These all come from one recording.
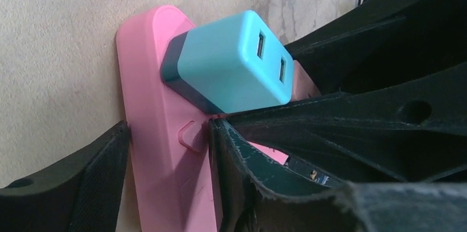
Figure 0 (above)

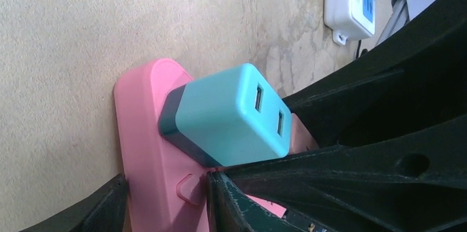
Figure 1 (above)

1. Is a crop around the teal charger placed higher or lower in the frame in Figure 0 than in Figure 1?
Higher
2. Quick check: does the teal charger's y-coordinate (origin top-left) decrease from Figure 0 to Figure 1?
No
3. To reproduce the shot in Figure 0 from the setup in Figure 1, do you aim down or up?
Down
